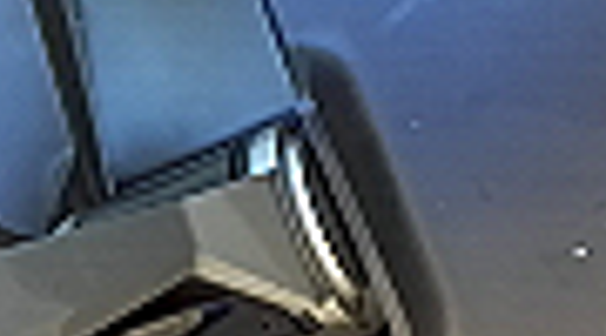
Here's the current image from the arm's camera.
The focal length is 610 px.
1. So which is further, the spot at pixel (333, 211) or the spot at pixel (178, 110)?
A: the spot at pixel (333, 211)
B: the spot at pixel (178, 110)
B
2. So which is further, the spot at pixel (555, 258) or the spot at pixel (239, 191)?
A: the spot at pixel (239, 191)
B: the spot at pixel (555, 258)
B
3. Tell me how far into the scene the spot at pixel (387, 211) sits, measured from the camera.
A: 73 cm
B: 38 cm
B
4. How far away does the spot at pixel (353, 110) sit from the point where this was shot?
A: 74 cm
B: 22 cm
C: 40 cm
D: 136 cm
C
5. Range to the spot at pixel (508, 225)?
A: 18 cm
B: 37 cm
B
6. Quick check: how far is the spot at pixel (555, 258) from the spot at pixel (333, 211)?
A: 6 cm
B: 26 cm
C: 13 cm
C
